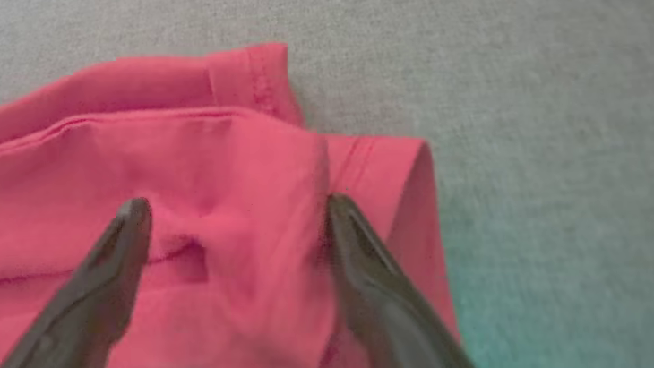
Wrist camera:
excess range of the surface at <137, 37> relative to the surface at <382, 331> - 4.0 in
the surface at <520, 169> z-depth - 5.7 in
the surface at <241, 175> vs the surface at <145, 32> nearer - The surface at <241, 175>
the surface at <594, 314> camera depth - 5.0 in
